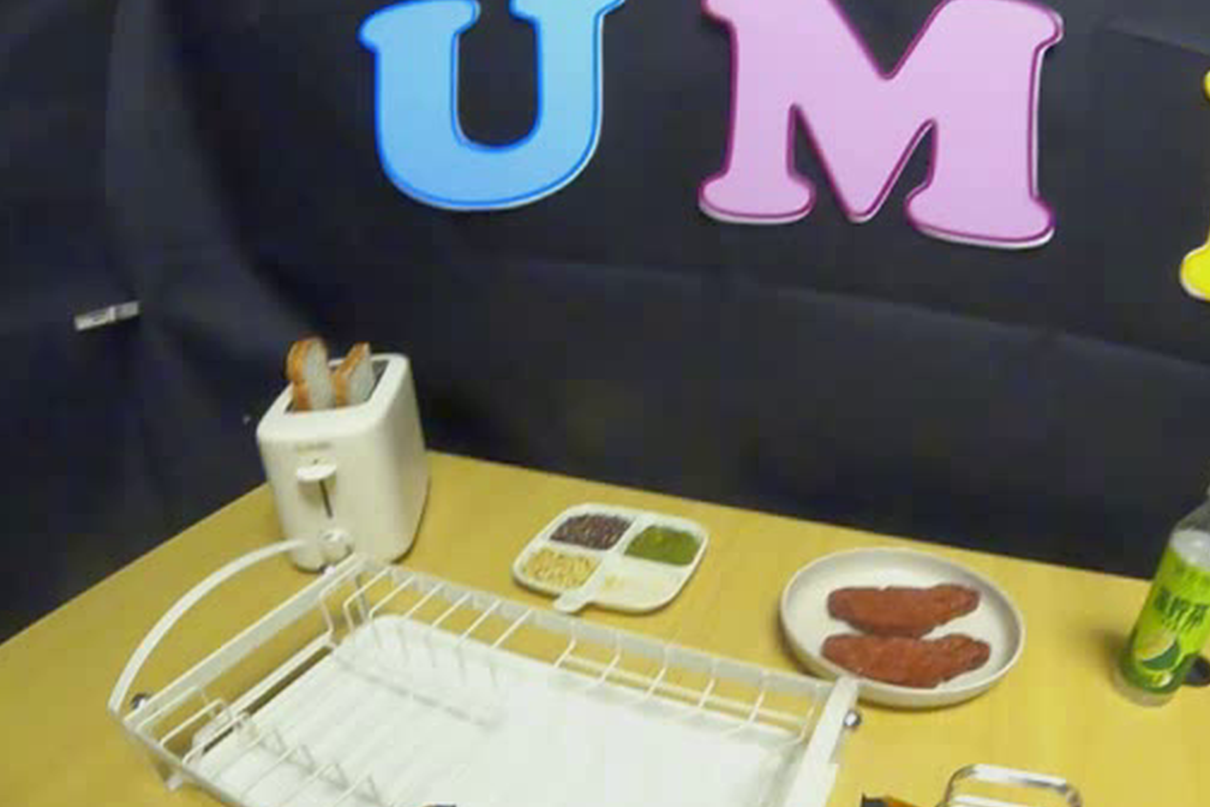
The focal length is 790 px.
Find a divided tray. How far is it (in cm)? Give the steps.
Location: (611, 556)
Endpoints: (517, 554), (700, 561)
Size in the image = √((700 − 517)² + (561 − 554)²) = 183 px
Physical size ≈ 16.3 cm
Depth = focal length × physical size / size in the image = 790 × 16.3 / 183 = 70.4 cm
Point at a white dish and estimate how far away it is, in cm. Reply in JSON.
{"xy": [817, 649], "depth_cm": 58.4}
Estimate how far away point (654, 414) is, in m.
0.859
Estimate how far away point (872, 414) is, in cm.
79.6
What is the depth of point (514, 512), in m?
0.795
